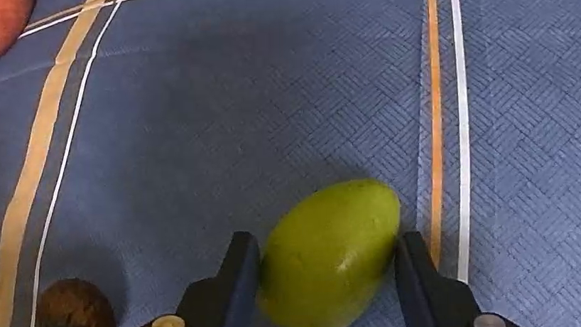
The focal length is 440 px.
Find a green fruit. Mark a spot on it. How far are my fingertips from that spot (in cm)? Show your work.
Where the fingertips would meet: at (326, 252), depth ≈ 12.9 cm
Green fruit: at (330, 257), depth ≈ 11.0 cm
Forward = object depth − fingertip depth = 11.0 − 12.9 = -1.9 cm
Right of the fingertips ≈ 0.1 cm
Down from the fingertips ≈ -0.4 cm
Straight-line distance = √(forward² + right² + down²) = √((-1.9)² + 0.1² + (-0.4)²) = 1.9 cm
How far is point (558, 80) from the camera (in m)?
0.140
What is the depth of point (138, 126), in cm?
19.7
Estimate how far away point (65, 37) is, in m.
0.260
